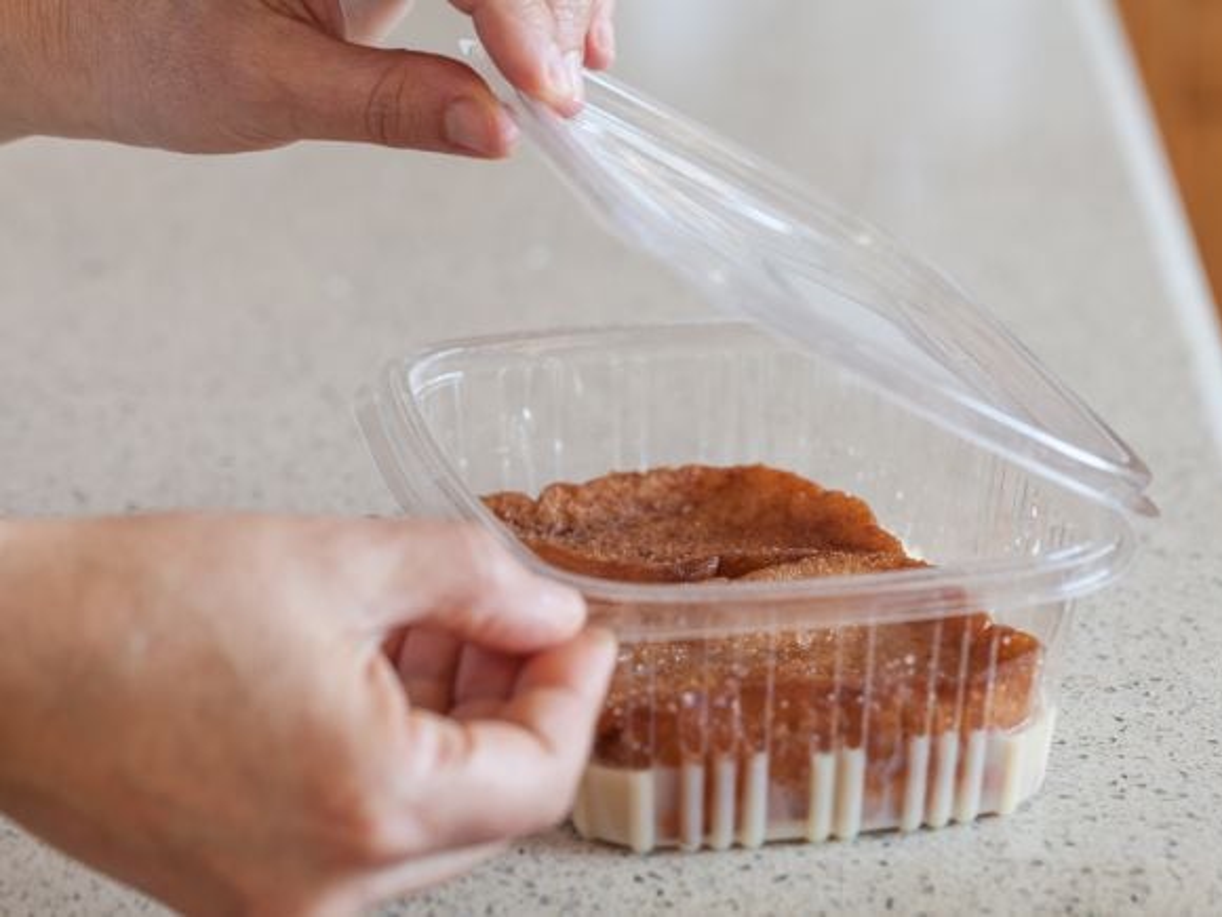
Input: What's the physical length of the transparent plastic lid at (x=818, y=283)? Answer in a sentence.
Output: I'd put the transparent plastic lid at (x=818, y=283) at 15.1 centimeters.
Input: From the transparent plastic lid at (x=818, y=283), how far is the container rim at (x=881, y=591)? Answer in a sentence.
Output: It comes to 7.0 centimeters.
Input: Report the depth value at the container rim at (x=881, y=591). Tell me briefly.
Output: Depth: 46.7 centimeters.
